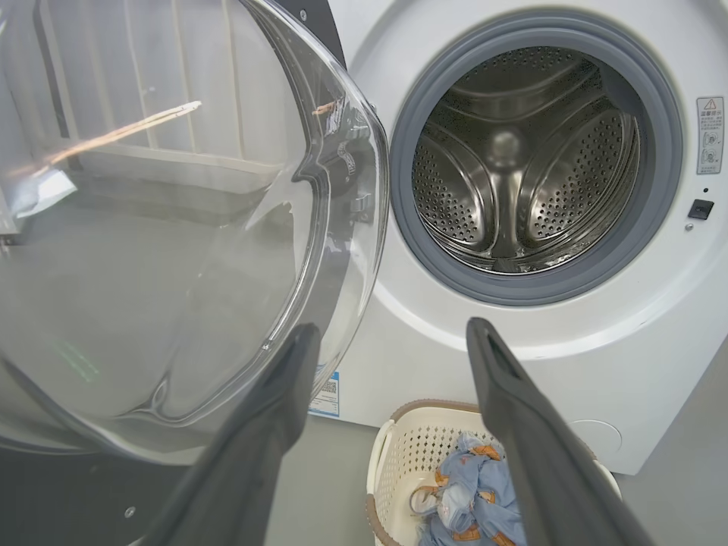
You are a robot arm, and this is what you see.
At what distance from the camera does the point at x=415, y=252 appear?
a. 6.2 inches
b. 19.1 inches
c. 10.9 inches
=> b. 19.1 inches
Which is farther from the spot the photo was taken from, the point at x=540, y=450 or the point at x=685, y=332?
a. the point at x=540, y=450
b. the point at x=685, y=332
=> b. the point at x=685, y=332
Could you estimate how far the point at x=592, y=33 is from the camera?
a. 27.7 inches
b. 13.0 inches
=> b. 13.0 inches
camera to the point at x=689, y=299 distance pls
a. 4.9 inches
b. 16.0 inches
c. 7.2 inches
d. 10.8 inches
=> b. 16.0 inches
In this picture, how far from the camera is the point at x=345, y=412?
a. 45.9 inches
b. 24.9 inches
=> b. 24.9 inches
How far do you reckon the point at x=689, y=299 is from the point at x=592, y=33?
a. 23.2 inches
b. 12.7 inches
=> b. 12.7 inches
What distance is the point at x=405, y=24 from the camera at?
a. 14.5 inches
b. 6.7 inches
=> a. 14.5 inches
